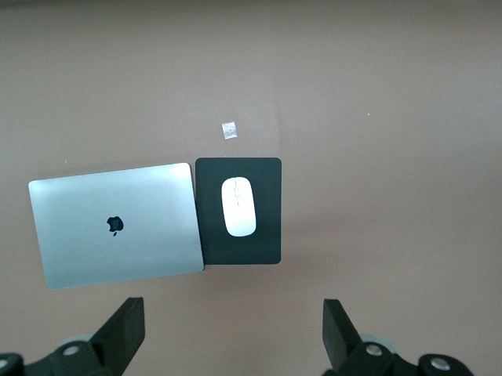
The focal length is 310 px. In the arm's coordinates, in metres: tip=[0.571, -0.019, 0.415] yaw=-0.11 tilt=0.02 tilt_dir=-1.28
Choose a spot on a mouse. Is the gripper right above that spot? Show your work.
Mouse: at (238, 200)
Where the gripper would land: (246, 201)
Error right in the picture ≈ -0.014 m
Error up in the picture ≈ 0.003 m
Picture right, in the arm's axes = (cos(yaw), sin(yaw)) = (cos(-0.11), sin(-0.11)) = (0.994, -0.110)
Picture up, in the arm's axes = (-sin(yaw), cos(yaw)) = (0.110, 0.994)
Move = error right × picture right + error up × picture up = -0.014 × (0.994, -0.110) + 0.003 × (0.110, 0.994) = (-0.014, 0.005) m
Target = tip + move = (0.571, -0.019) + (-0.014, 0.005) = (0.557, -0.014) m
Distance to move = √((-0.014)² + 0.005²) = 0.015 m
Lined up (within 0.02 m)? 0.015 < 0.02, so yes
